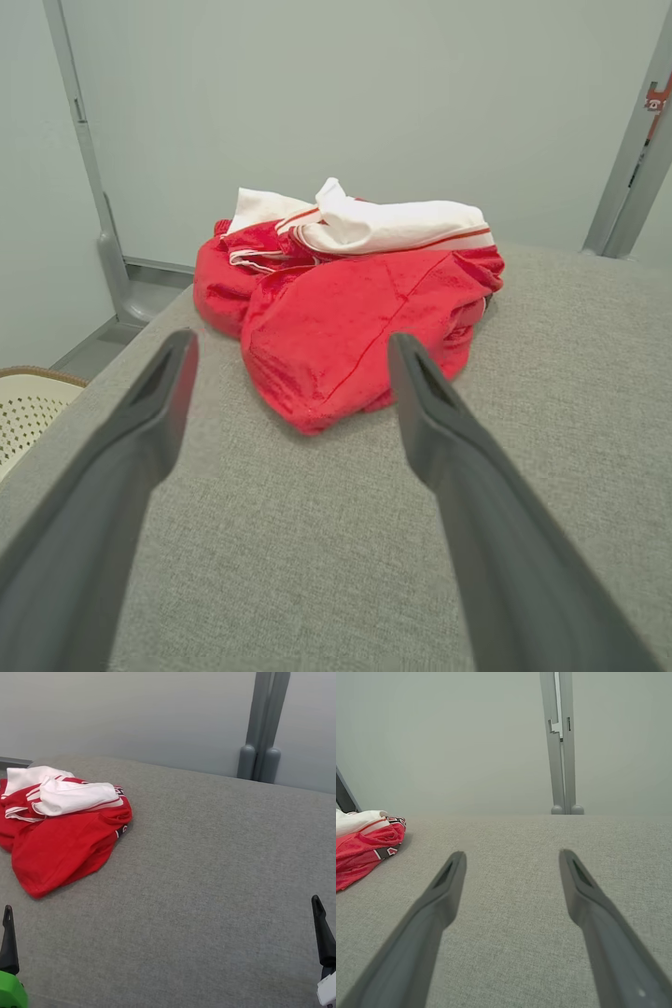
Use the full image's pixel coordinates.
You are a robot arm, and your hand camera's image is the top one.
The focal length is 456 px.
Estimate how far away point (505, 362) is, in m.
0.322
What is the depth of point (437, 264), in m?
0.322
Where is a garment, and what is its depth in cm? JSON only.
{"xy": [349, 312], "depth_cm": 31.2}
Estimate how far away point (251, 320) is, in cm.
32.1
